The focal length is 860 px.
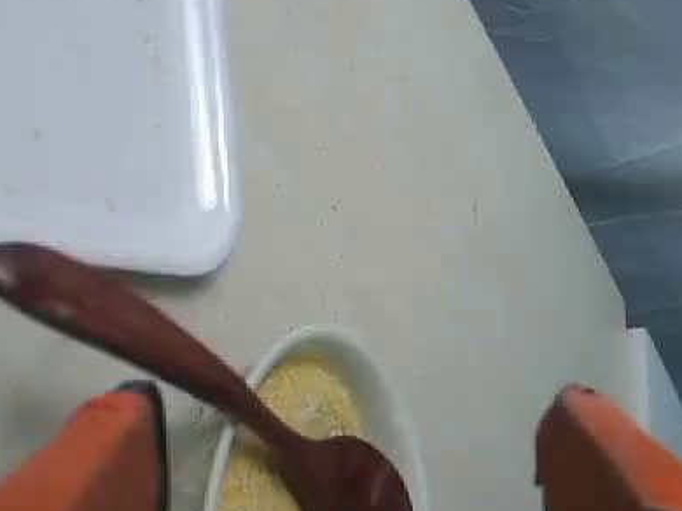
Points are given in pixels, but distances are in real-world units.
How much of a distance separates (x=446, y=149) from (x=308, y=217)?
0.650ft

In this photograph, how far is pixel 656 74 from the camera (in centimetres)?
80.3

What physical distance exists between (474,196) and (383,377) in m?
0.307

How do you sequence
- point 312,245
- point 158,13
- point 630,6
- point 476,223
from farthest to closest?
point 630,6 → point 476,223 → point 312,245 → point 158,13

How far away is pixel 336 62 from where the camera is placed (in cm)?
42.7

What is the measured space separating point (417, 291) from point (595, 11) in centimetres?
42.4

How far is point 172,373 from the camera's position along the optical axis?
0.619ft

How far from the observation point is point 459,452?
474mm

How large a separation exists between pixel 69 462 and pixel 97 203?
0.574 ft

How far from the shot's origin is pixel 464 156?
0.573 metres

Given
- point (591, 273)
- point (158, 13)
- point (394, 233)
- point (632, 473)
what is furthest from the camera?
point (591, 273)

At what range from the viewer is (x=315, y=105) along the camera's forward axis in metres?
0.398

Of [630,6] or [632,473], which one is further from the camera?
[630,6]

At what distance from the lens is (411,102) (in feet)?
1.666

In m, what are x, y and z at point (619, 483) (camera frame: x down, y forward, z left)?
(0.024, 0.093, -0.030)

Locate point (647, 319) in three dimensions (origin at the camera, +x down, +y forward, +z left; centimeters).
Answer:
(8.0, 108.6, -38.6)

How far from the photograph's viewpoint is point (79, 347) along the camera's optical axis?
0.806 feet

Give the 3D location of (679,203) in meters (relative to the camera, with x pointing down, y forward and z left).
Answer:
(-0.056, 0.929, -0.366)

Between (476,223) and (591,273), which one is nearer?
(476,223)

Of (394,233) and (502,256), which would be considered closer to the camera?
(394,233)

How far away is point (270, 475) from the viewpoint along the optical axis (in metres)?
0.233

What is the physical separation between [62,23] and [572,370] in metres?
0.560

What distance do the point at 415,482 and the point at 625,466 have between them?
20.7 centimetres
